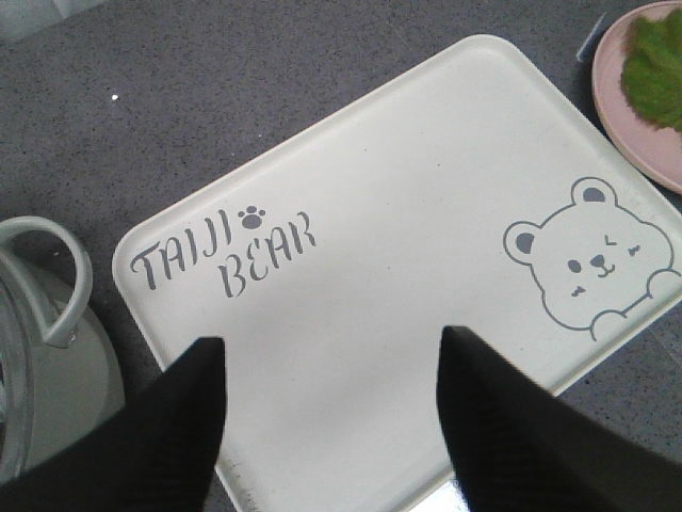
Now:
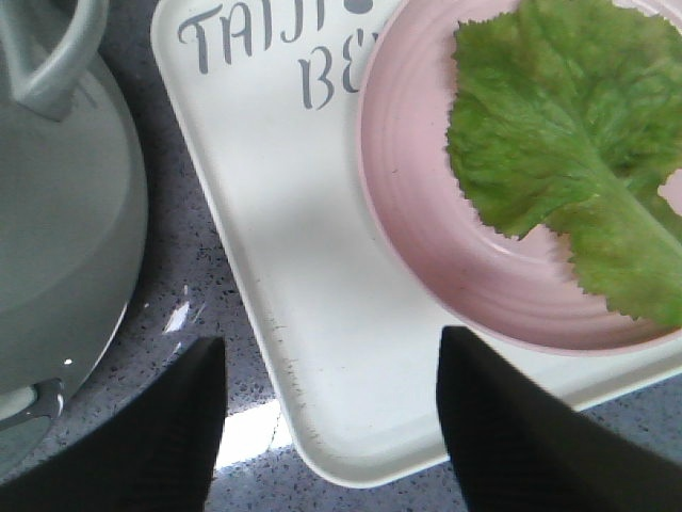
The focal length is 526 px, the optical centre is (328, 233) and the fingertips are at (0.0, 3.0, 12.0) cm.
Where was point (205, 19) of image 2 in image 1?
[148, 253]
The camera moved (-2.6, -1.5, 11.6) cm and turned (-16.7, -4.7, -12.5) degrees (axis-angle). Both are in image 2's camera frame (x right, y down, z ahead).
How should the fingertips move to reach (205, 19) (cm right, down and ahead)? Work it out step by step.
Same point in image 1: (148, 253)
Lens distortion: small
Corrected for the turn = (148, 253) rotated by (16.7, 4.7, 12.5) degrees = (205, 63)
Parallax in y = 63 − 19 = 44 px
Pixels from centre = 63 − 233 = -170 px
Depth = (focal length × move down − pixels from centre × move ahead) ÷ parallax = (526 × (-1.5) − (-170) × 11.6) ÷ 44 = (-789 − (-1972)) ÷ 44 = 1183 ÷ 44 = 26.9 cm
Right of the camera = (x − centre x) × depth ÷ focal length = (205 − 328) × 26.9 ÷ 526 = -6.3 cm
Down from the camera = (y − centre y) × depth ÷ focal length = (19 − 233) × 26.9 ÷ 526 = -10.9 cm
From the fingertips = (right, down, depth) − fingertips = (-6.3, -10.9, 26.9) − (0.0, 3.0, 12.0) = (-6.3, -13.9, 14.9) cm
Is that point where the fingertips would close? no
